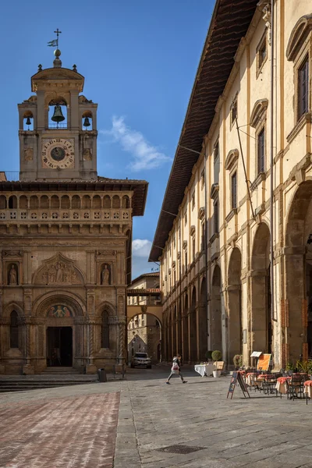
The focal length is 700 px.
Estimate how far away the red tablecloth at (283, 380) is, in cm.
1764.1
